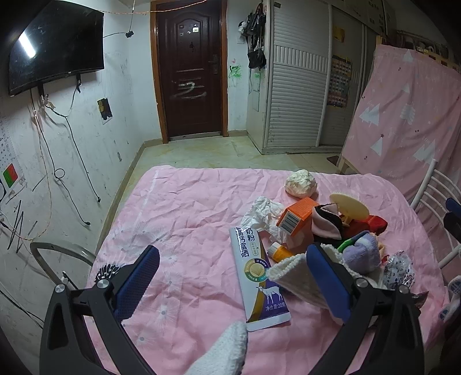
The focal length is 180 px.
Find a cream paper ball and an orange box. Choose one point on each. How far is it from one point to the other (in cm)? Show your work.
Cream paper ball: at (301, 187), depth ≈ 26.5 cm
Orange box: at (297, 222), depth ≈ 17.5 cm
Gap in the image plane ≈ 5.9 cm
Depth gap = 26.5 − 17.5 = 9.0 cm
Straight-line distance = √(gap in the image plane² + depth gap²) = √(5.9² + 9.0²) = 10.8 cm
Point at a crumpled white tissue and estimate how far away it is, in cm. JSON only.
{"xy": [262, 216], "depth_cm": 21.6}
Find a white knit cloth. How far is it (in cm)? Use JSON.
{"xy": [294, 277], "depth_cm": 11.2}
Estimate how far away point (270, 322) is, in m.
0.134
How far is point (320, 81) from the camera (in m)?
1.460
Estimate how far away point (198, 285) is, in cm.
17.0
